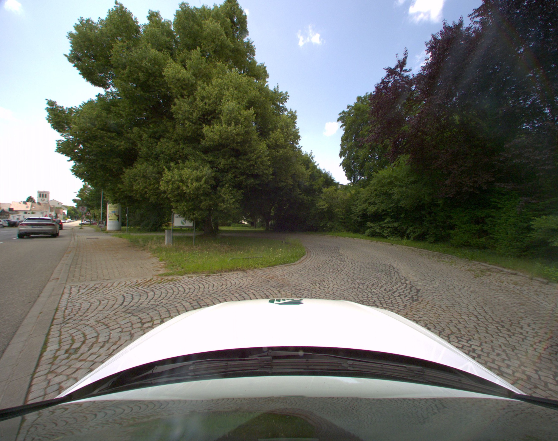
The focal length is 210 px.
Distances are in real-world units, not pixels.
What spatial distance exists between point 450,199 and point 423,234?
4.40 meters

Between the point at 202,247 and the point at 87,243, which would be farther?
the point at 87,243

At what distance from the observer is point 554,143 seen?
6.16 m

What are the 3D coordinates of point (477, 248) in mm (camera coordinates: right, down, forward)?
(8831, 1315, 9483)

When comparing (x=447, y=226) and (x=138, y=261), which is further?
(x=447, y=226)

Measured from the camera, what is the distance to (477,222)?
1001cm

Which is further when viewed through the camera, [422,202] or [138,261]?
[422,202]

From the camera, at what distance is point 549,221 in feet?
19.1

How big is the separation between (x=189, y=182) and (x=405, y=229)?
13.9m

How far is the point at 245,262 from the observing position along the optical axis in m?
7.01

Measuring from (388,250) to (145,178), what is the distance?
12471mm

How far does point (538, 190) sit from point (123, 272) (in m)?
13.6

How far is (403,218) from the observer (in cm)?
1418

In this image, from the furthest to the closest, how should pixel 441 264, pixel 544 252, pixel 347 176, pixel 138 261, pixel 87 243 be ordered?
pixel 347 176, pixel 87 243, pixel 544 252, pixel 441 264, pixel 138 261

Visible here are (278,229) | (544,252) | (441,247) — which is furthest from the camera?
(278,229)

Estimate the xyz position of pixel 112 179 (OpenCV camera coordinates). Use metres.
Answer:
(-10.32, -2.37, 12.63)

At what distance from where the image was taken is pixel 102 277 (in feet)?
17.5

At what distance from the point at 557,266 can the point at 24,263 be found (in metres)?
16.4

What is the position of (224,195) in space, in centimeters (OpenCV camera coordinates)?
(-275, -110, 985)

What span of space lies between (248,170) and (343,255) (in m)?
5.99

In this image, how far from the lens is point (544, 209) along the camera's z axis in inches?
271

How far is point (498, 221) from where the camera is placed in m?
8.19

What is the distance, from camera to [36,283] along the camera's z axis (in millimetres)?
4693
